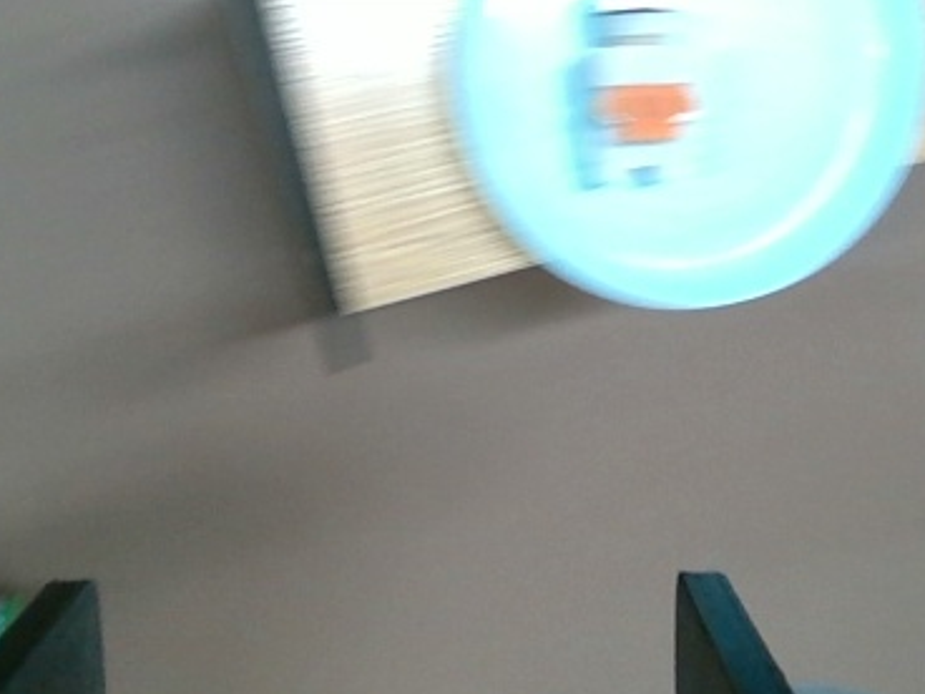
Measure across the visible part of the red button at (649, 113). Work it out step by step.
Physical size: about 3.2 cm
Edges: (602, 113), (684, 113)
Apparent size = 684 - 602 = 82 px
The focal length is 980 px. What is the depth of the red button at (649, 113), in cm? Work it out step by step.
Distance from the camera = focal length * physical size / apparent size = 980 * 3.2 / 82 = 38.2 cm
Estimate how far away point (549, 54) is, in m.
0.37
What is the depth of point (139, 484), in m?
0.53
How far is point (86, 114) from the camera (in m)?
0.51
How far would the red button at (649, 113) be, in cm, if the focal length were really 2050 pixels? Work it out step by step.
Distance from the camera = focal length * physical size / apparent size = 2050 * 3.2 / 82 = 80.0 cm
